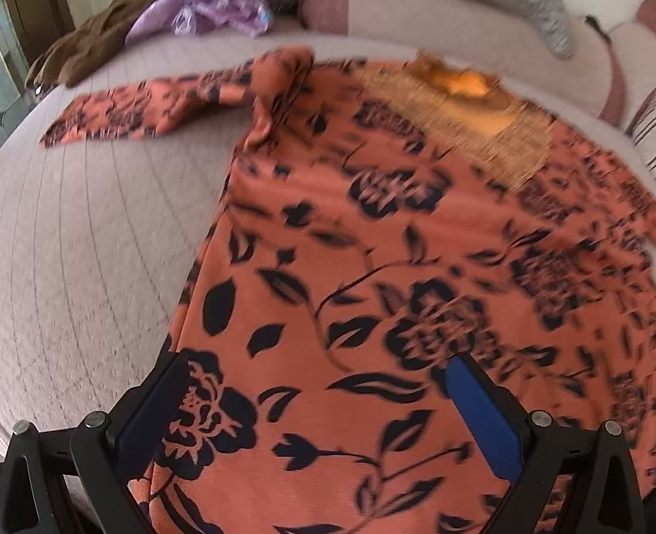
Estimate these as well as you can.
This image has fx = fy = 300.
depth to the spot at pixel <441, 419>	15.1cm
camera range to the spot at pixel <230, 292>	18.9cm
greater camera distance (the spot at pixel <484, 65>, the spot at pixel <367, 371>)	the spot at pixel <484, 65>
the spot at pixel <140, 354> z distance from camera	16.9cm
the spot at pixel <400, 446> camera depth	14.5cm
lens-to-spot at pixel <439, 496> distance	12.7cm
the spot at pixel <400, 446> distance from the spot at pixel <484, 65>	64.3cm
